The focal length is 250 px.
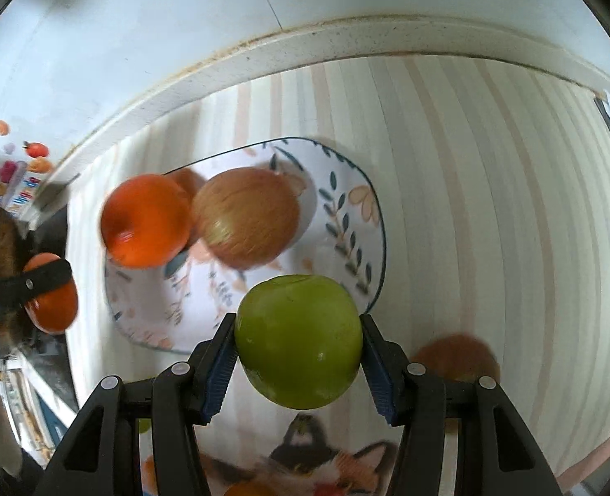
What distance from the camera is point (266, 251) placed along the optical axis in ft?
0.481

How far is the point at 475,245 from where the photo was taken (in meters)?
0.157

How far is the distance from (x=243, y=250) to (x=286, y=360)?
0.075 meters

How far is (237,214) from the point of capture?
5.27 inches

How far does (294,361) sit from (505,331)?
0.167 meters

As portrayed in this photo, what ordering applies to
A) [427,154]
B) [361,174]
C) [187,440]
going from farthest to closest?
[427,154], [361,174], [187,440]

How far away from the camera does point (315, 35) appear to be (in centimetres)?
18.1

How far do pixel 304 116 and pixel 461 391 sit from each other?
225 mm

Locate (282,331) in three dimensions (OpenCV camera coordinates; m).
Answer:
(-0.008, 0.029, 0.086)

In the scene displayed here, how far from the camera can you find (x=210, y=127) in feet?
0.773

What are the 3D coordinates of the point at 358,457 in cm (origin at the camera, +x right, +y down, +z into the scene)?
(4.5, 16.8, 15.1)

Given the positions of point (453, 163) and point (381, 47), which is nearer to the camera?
point (453, 163)

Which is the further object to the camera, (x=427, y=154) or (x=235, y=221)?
(x=427, y=154)

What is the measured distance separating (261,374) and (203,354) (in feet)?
0.076

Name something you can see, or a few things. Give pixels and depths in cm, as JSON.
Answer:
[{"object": "cat-print plate", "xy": [299, 468], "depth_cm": 16.0}, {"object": "brownish apple", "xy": [456, 357], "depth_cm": 11.0}, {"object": "green apple", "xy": [298, 341], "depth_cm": 8.4}, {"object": "red-yellow apple", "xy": [248, 219], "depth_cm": 13.6}]

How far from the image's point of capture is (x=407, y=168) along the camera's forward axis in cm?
17.8

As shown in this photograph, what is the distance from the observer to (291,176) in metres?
0.189

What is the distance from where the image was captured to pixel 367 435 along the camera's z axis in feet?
0.505
